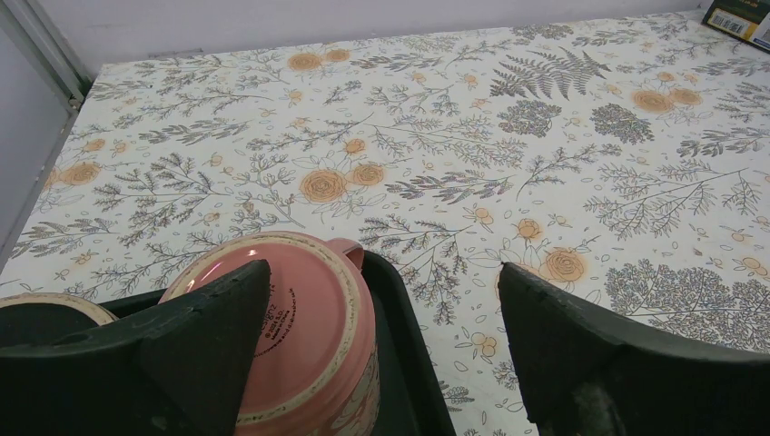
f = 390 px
How far apart sideways are the gripper tips and the mug near (311, 392), and in what direction (millimetres)? Positive means right.

-23

Measure the sideways offset of the black tray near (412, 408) from the jaws. Report lengths in millimetres. Positive means right.

17

Compute the depth of the mug near (311, 392) in camera coordinates. Report lengths in millimetres.

130

What's the camera's distance to the black tray (millimetres)?

229

